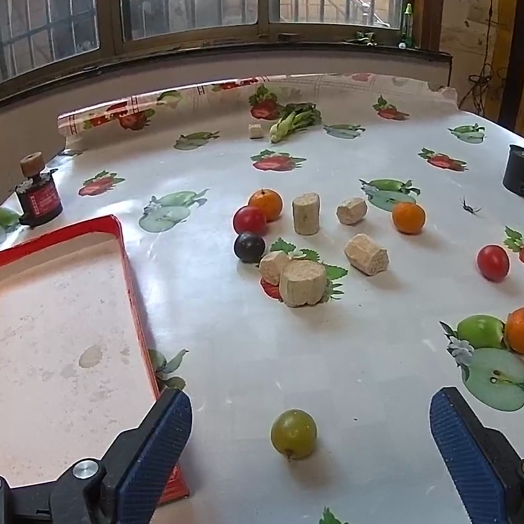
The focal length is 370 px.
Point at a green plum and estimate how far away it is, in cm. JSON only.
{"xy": [294, 433], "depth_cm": 19.0}
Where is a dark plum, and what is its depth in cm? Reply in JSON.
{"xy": [249, 246], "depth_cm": 32.1}
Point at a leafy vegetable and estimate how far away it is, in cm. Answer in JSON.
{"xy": [296, 118], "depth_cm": 60.3}
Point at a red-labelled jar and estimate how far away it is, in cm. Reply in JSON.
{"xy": [38, 197], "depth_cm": 37.4}
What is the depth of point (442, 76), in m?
1.335
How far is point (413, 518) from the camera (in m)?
0.169
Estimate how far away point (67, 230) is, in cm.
33.1
